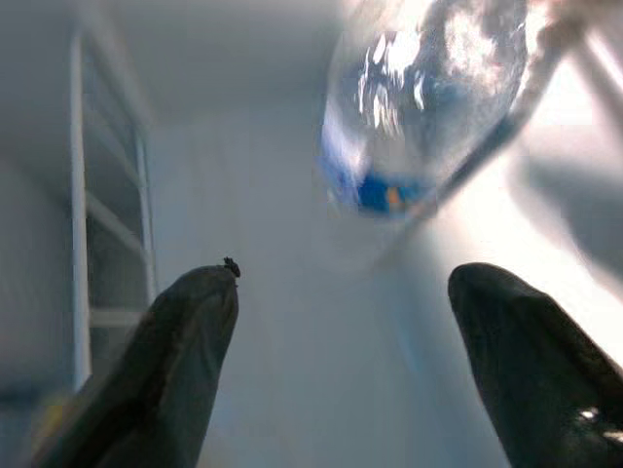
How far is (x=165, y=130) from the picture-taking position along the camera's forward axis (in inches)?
12.14

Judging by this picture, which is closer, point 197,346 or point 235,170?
point 197,346

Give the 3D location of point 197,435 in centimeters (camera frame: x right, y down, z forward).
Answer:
(-2.3, 3.9, 7.6)

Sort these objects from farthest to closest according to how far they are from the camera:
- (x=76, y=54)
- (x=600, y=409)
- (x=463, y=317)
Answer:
1. (x=76, y=54)
2. (x=463, y=317)
3. (x=600, y=409)

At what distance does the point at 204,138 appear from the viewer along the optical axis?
12.25 inches

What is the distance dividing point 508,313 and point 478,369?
0.063 ft

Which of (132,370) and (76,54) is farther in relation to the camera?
(76,54)

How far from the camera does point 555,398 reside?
0.07 meters

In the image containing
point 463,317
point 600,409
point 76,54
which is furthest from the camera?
point 76,54

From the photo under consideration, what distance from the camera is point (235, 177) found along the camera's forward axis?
1.001ft

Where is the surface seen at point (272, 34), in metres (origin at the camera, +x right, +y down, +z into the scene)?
(-0.031, -0.143, 0.284)

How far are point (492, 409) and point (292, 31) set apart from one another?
0.908 feet

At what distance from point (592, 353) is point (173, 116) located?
0.31m

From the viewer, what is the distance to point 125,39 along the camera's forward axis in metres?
0.26

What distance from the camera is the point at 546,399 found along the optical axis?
0.07 meters

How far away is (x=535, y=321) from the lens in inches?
2.75

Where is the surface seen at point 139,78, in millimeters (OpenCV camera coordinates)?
(-126, -112, 284)

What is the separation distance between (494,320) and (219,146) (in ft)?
0.89

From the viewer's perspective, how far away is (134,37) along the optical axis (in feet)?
0.85

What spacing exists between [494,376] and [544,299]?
0.065 feet

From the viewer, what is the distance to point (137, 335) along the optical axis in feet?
0.22

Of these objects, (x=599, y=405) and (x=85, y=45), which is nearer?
(x=599, y=405)
